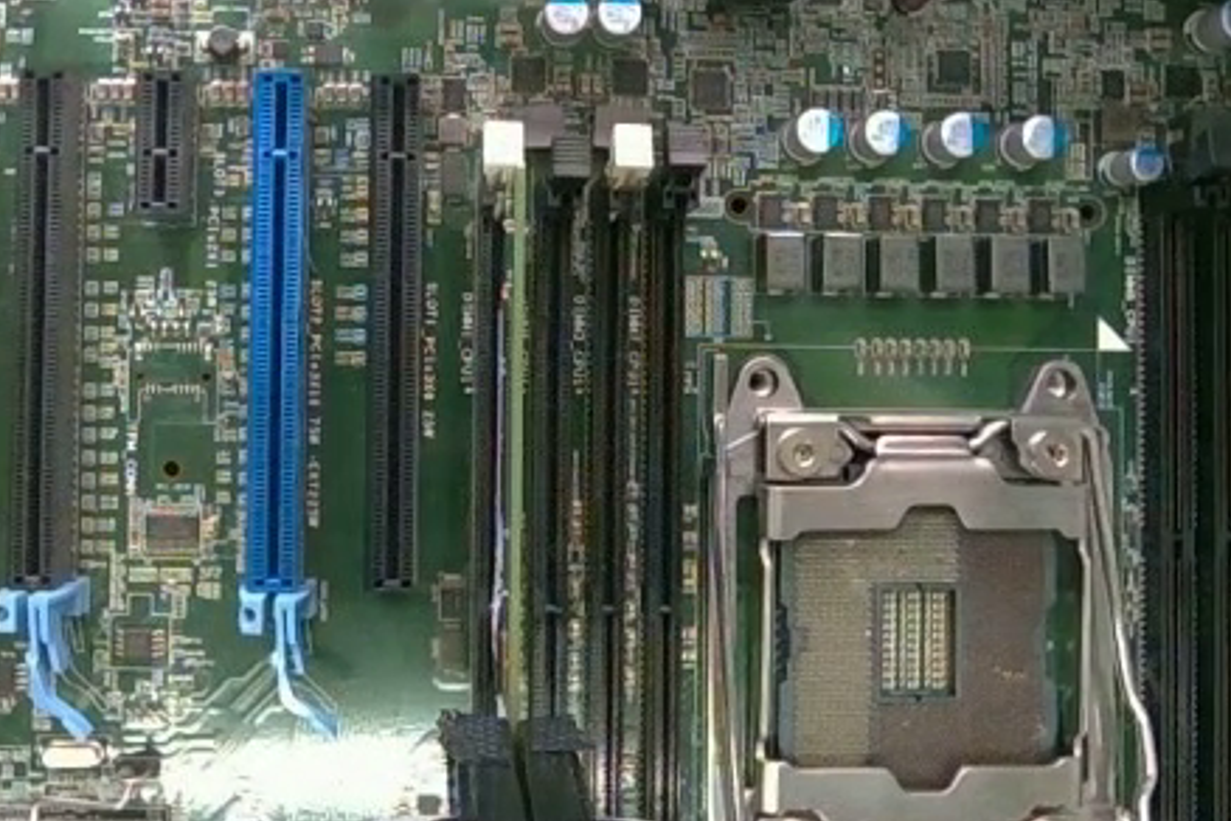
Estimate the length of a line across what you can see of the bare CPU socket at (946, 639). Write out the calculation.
True span ≈ 7.8 cm
Endpoints: (711, 635), (1127, 643)
Span in the image = √((1127 − 711)² + (643 − 635)²) = 416 px
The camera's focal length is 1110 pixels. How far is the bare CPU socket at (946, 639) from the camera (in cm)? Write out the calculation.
Depth = focal length × true span / span in the image = 1110 × 7.8 / 416 = 20.8 cm
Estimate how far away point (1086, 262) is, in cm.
20.8
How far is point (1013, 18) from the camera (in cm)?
20.9
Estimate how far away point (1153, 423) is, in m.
0.207
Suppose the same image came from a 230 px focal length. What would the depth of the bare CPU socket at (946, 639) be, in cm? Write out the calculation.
Depth = focal length × true span / span in the image = 230 × 7.8 / 416 = 4.3 cm
